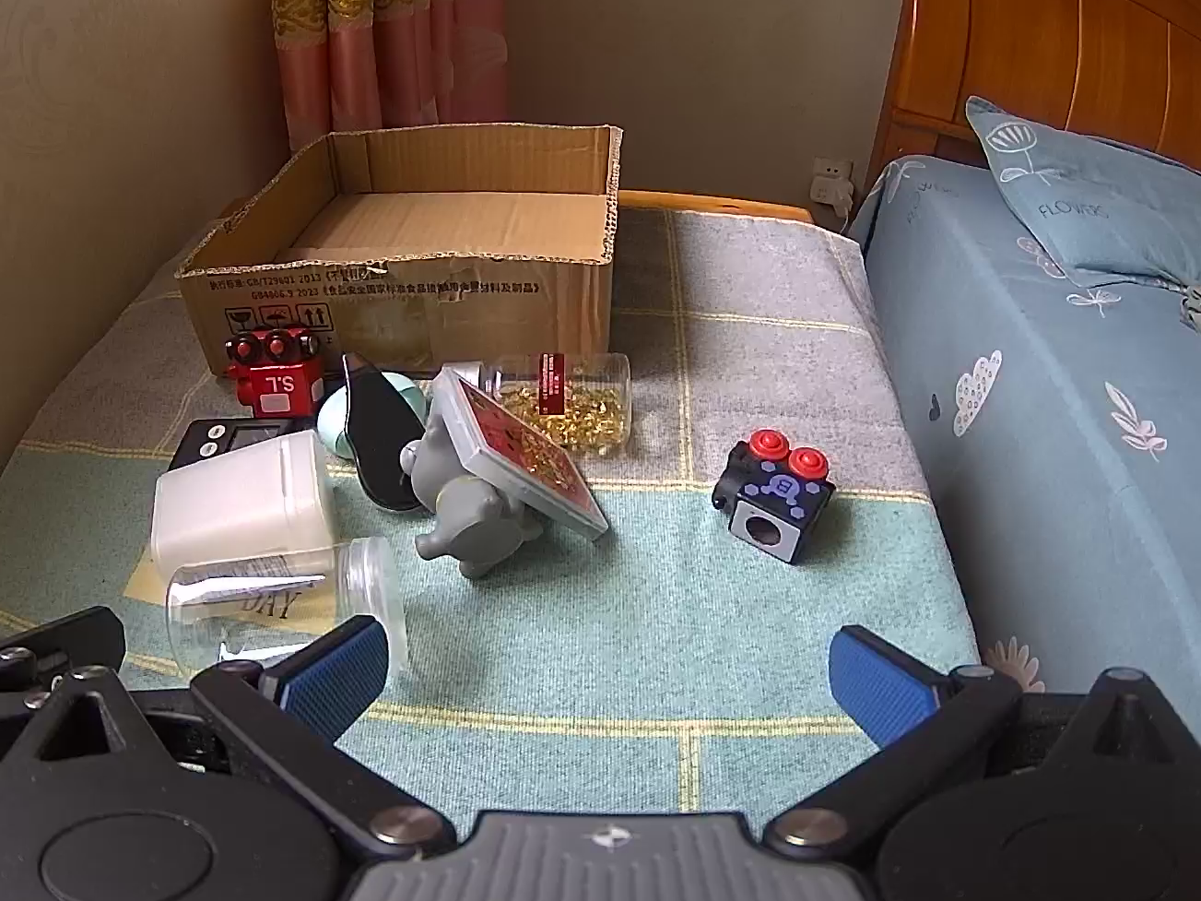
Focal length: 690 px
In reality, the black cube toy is 4.9 centimeters wide.
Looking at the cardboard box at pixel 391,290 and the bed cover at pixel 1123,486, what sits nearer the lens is the cardboard box.
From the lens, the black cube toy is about 30.5 centimeters away.
